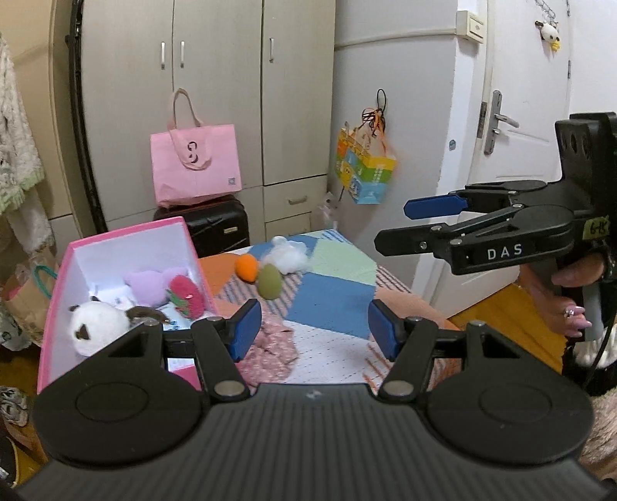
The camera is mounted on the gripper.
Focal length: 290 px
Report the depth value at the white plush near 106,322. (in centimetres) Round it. about 28 centimeters
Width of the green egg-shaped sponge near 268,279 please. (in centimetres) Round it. about 4 centimeters
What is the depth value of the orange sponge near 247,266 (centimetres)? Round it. about 46 centimeters
